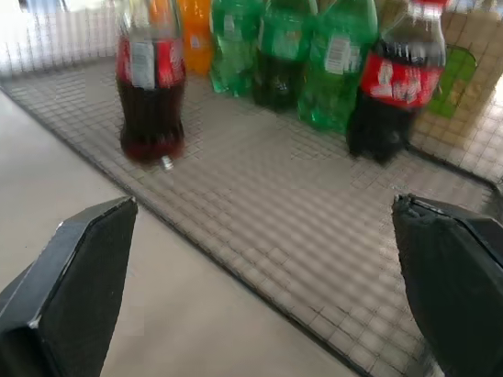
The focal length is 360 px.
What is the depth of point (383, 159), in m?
0.367
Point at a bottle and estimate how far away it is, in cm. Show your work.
Position in the image: (407, 60)
Opposite edges: (368, 58), (437, 83)
Apparent size = √((437 − 368)² + (83 − 58)²) = 73 px
Actual size ≈ 6.6 cm
Depth = focal length × actual size ÷ apparent size = 360 × 6.6 ÷ 73 = 32.5 cm
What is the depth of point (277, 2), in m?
0.374
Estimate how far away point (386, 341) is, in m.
0.205
